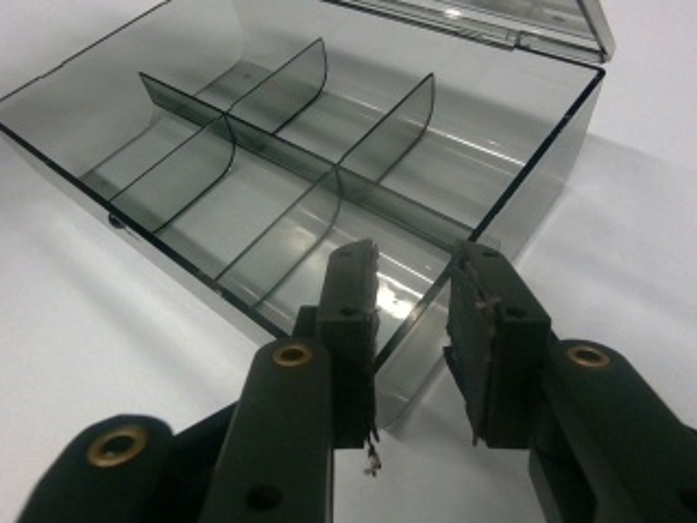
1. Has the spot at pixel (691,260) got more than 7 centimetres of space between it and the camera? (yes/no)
yes
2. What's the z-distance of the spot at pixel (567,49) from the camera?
around 0.144 metres
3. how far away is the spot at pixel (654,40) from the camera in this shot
around 0.217 metres
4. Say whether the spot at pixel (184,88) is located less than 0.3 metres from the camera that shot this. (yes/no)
yes
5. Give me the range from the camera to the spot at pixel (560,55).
around 0.145 metres
